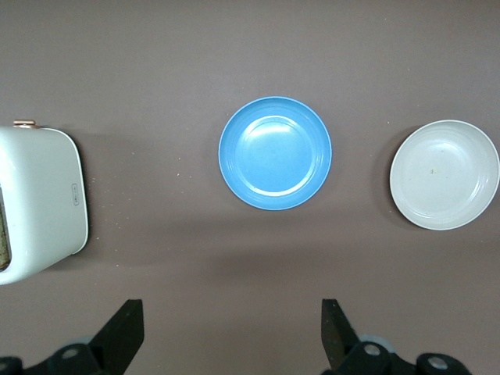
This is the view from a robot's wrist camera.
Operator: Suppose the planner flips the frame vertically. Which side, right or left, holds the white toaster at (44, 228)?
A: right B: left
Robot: B: left
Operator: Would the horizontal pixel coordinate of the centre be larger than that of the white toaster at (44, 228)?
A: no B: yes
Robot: B: yes
